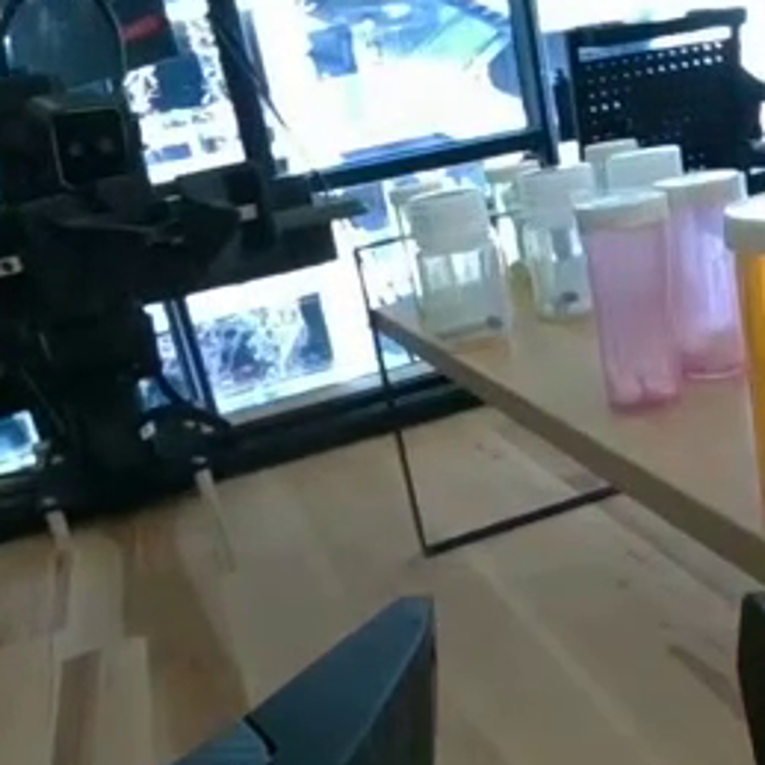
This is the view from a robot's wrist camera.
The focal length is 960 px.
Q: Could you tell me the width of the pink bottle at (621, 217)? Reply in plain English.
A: Side to side, the width of the pink bottle at (621, 217) is about 2.1 cm.
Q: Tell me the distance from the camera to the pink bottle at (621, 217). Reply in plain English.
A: The distance from the camera to the pink bottle at (621, 217) comes out to 26.6 cm.
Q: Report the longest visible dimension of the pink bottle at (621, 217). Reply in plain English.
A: The physical length of the pink bottle at (621, 217) comes to roughly 6.4 cm.
